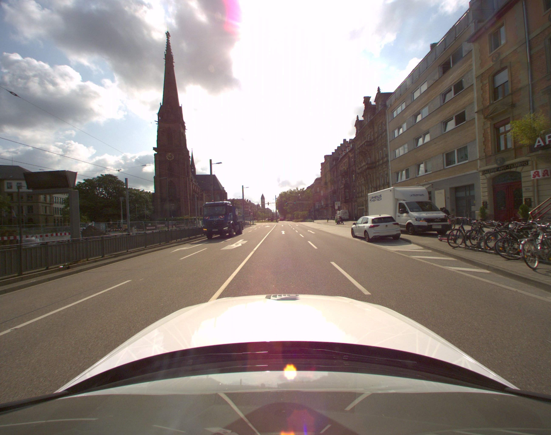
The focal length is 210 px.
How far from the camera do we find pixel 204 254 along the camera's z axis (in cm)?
978

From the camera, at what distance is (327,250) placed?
9.28m

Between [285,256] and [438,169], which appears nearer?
[285,256]

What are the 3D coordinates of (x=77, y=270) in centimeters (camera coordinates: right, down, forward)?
(-730, 192, 745)

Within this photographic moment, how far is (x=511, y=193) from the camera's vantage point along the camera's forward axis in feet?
47.3

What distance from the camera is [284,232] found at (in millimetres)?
22122

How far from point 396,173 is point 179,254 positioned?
3012 cm

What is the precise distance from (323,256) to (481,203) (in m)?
17.3

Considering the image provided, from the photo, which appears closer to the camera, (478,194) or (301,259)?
(301,259)

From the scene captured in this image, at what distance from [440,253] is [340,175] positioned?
46493mm

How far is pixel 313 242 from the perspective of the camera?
1228 centimetres

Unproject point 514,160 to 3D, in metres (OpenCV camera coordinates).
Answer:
(15.29, -3.59, 13.40)

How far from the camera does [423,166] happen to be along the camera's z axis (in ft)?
78.8

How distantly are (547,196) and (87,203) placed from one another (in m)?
91.9

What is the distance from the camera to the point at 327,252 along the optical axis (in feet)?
29.2

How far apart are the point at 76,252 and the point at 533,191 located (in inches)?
987

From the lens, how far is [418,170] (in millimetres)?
26055

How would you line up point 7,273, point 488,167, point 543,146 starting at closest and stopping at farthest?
point 7,273, point 543,146, point 488,167

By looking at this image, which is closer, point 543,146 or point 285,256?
point 285,256

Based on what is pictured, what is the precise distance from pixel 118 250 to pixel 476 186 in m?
25.4

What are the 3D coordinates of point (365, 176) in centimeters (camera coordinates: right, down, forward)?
(1611, -737, 3873)

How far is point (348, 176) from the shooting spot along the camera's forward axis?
158ft

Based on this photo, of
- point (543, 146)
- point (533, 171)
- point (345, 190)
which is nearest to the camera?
point (543, 146)
